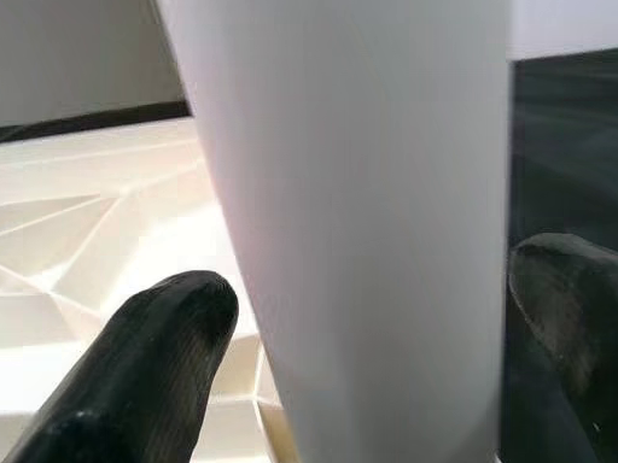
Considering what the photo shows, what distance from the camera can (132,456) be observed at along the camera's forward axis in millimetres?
62

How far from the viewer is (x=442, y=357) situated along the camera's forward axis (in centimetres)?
7.8

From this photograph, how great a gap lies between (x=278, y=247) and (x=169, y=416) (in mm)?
29

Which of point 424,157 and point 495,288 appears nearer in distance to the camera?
point 424,157

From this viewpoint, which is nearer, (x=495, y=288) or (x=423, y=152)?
(x=423, y=152)

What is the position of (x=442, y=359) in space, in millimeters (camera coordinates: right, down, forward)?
(22, 21, 78)

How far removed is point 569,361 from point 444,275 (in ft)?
0.083

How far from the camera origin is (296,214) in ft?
0.236

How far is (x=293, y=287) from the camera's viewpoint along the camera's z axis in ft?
0.247

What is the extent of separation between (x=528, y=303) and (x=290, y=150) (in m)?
0.053

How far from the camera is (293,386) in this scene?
87 mm

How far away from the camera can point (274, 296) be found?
80 millimetres

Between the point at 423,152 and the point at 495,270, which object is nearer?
the point at 423,152

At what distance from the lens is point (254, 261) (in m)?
0.082

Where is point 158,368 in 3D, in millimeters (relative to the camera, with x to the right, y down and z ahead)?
(-21, 19, 70)

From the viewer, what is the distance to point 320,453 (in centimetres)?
9.2

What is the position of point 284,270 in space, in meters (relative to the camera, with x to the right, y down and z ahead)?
(-0.004, 0.006, 0.077)

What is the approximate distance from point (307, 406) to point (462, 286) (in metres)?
0.035

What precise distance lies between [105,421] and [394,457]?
0.048 metres

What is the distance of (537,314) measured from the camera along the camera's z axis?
8.4 centimetres

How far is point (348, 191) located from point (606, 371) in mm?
45
